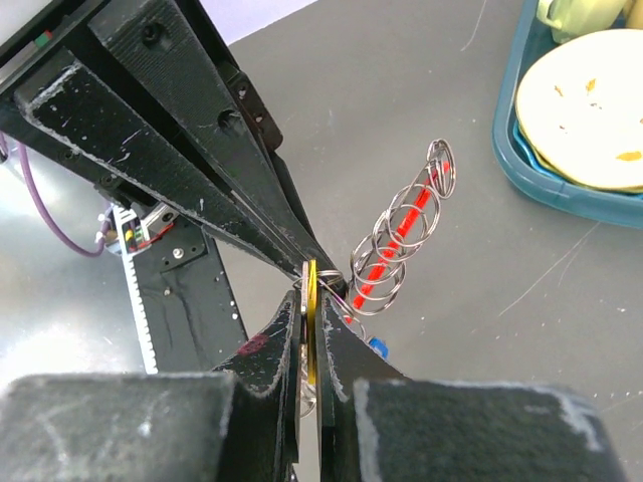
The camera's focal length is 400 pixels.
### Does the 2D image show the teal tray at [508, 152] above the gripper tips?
yes

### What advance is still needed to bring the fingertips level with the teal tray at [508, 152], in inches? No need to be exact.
10 in

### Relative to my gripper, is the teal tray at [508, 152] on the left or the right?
right

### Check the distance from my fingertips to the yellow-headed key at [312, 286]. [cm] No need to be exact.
2 cm

